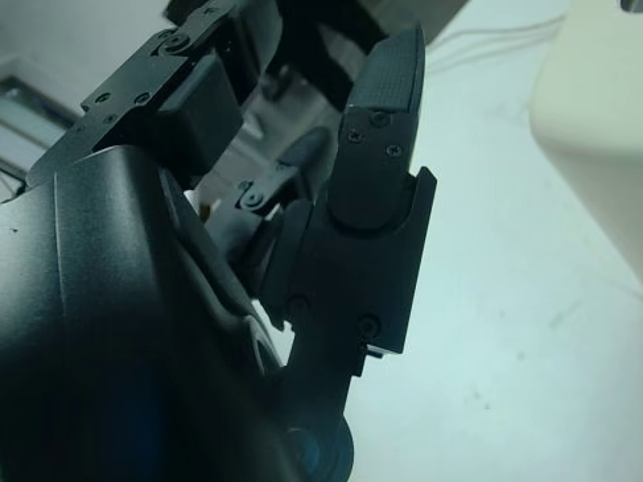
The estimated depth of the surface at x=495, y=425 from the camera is 0.24 m.
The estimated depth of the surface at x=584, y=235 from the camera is 0.25 m.
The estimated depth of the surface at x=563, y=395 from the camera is 0.22 m.
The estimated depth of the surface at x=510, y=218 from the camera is 0.29 m.
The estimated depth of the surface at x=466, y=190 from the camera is 0.33 m.
